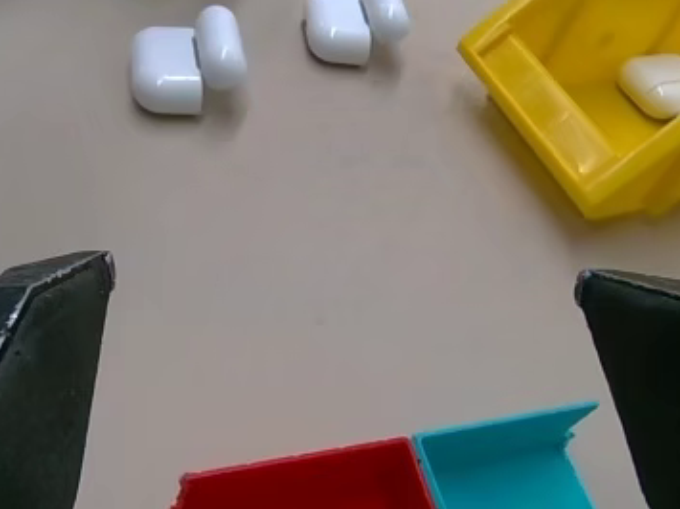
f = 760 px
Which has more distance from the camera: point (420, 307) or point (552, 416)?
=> Point (420, 307)
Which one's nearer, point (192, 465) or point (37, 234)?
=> Point (192, 465)
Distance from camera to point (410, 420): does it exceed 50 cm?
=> No
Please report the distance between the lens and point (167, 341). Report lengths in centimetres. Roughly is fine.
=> Around 26 cm
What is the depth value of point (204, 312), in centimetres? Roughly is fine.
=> Around 27 cm
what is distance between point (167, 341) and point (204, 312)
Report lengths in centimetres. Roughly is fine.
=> Around 2 cm
